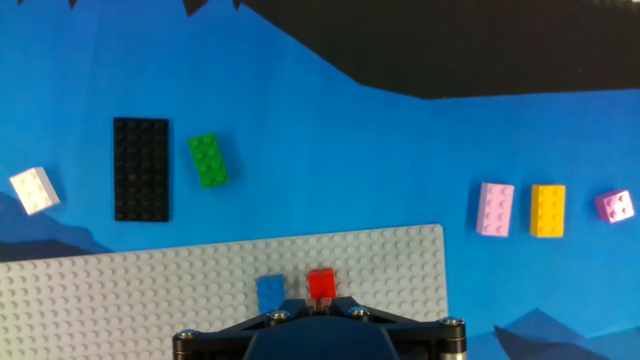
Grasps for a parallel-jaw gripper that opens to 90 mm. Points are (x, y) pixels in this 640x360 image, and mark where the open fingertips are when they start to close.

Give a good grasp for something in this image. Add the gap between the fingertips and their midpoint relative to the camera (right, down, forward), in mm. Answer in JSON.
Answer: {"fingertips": [[532, 267], [559, 152]], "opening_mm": 75, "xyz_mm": [141, 15, 288]}

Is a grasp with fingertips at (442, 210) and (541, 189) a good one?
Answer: No

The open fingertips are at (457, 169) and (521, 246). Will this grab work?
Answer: No

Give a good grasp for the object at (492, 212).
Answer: [[472, 240], [513, 176]]

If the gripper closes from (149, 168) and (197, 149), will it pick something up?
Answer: No

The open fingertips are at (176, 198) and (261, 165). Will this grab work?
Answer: Yes

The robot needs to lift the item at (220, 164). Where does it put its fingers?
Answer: [[179, 169], [240, 150]]

